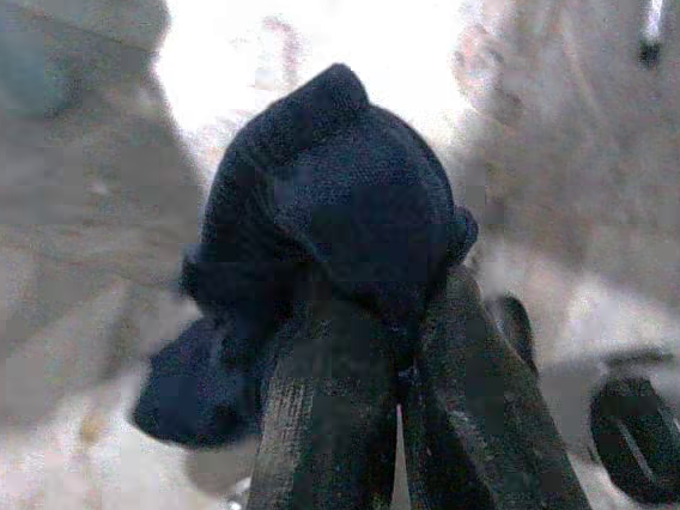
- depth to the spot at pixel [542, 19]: 65.5 centimetres
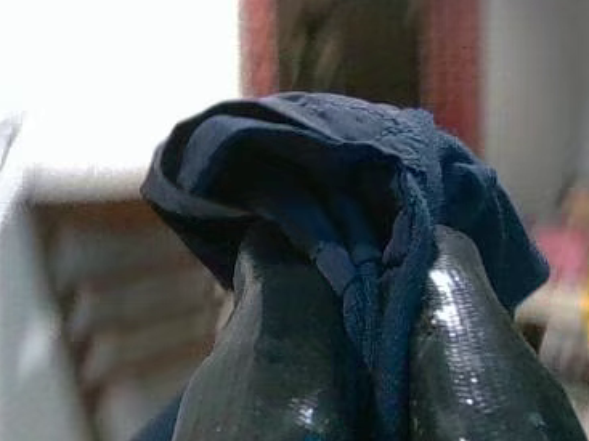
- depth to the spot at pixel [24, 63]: 89.5 centimetres
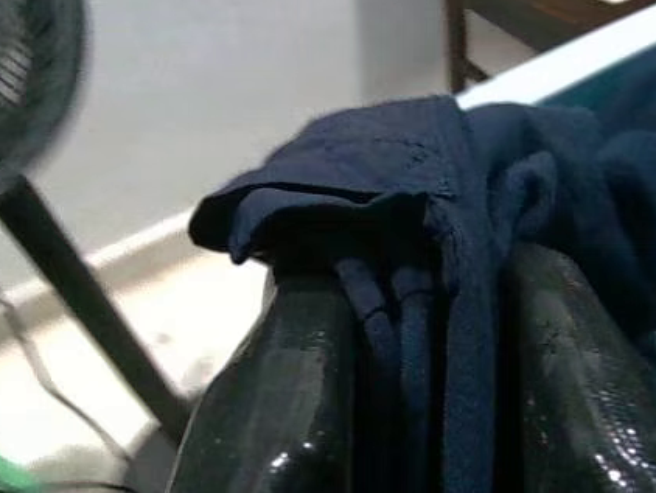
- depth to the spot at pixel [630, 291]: 11.3 centimetres
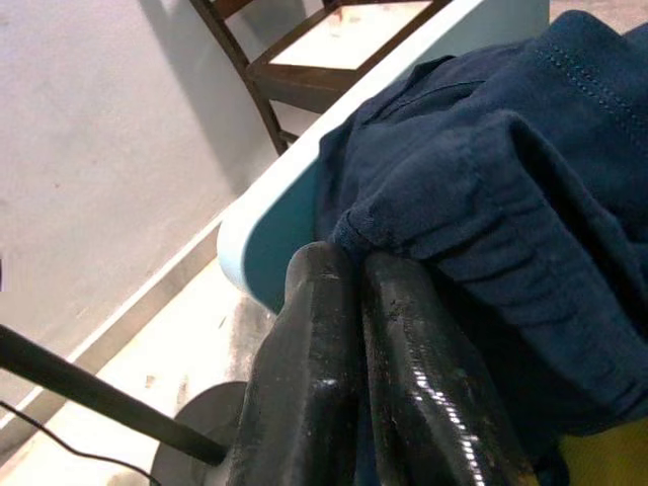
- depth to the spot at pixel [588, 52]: 9.4 centimetres
